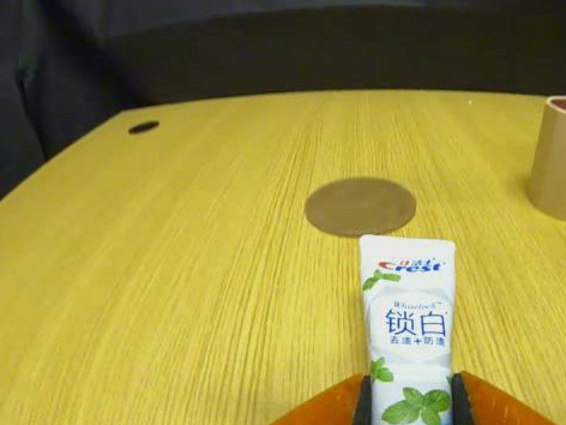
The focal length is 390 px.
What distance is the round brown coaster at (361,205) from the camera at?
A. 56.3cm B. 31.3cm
B
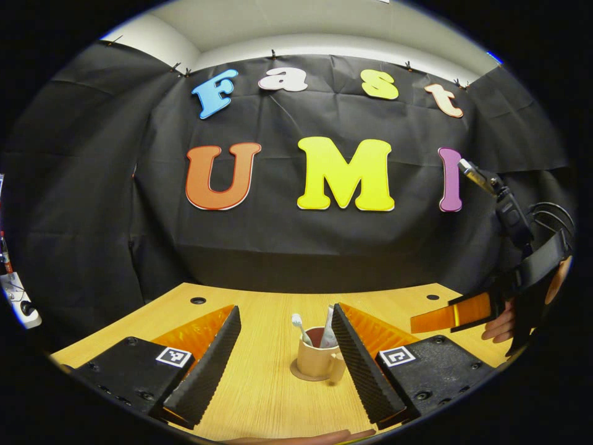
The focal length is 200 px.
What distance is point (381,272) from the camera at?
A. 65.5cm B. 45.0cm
A
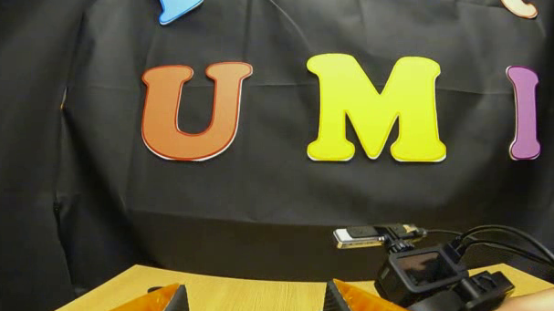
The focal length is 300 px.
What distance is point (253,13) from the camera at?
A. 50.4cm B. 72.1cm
B
